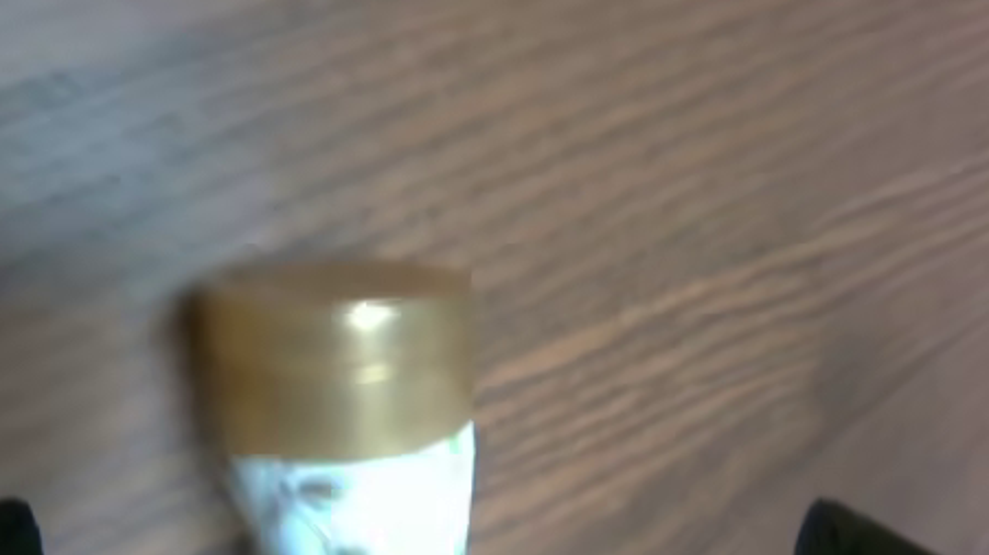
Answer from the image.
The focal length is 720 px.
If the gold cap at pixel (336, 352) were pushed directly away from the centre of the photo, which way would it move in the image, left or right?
left

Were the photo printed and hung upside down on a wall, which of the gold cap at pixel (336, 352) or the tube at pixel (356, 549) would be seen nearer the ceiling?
the tube

